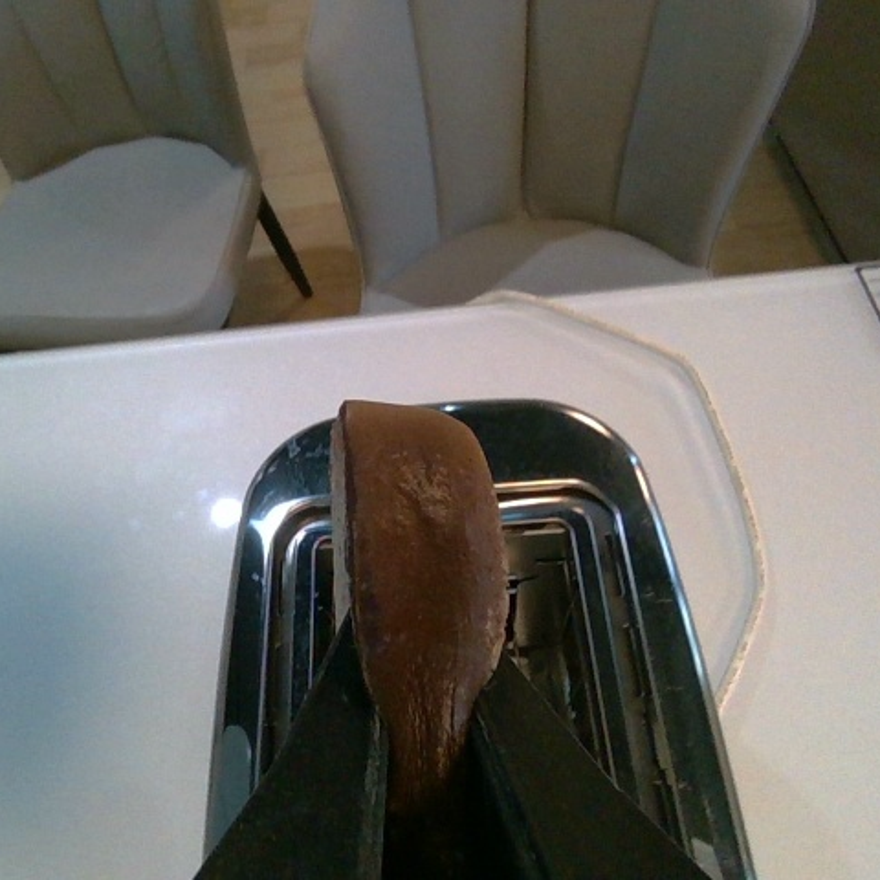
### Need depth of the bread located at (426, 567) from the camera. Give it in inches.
about 3.2 inches

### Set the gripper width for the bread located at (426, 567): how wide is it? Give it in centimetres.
about 1.9 centimetres

